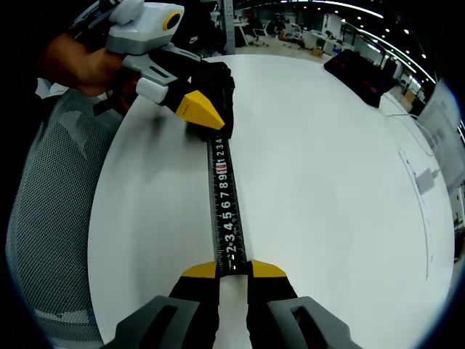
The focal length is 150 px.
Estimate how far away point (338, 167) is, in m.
0.17
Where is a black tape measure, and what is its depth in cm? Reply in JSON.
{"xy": [231, 258], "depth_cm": 10.7}
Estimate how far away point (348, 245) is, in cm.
12.4
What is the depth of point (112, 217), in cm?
15.0
